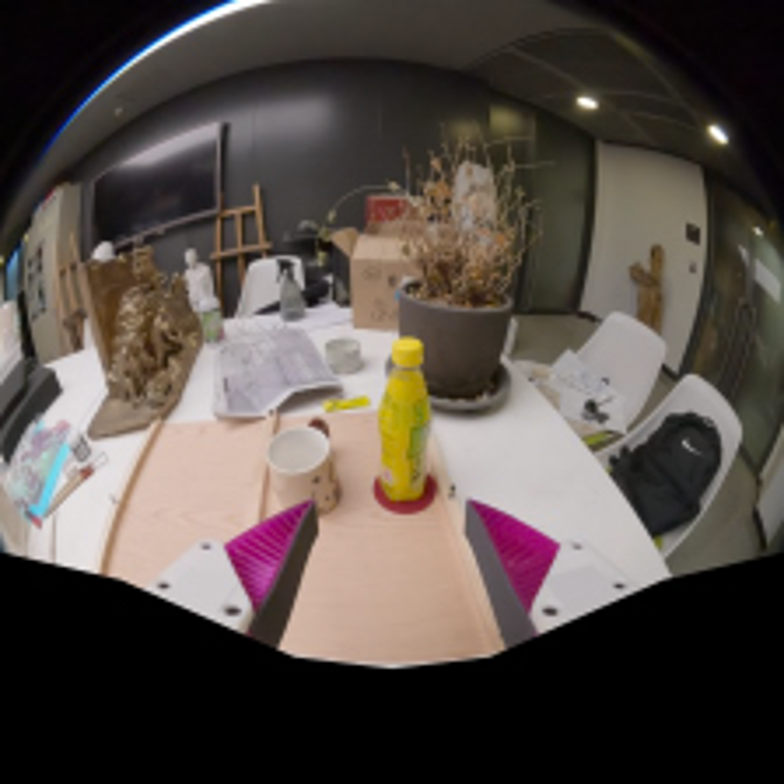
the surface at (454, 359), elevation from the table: 11 cm
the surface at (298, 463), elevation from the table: 4 cm
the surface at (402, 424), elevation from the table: 15 cm
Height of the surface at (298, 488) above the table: 7 cm
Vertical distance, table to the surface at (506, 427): 0 cm
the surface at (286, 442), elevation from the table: 8 cm
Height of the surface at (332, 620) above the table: 0 cm
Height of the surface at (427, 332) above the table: 15 cm
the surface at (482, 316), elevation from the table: 19 cm
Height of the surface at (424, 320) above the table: 17 cm
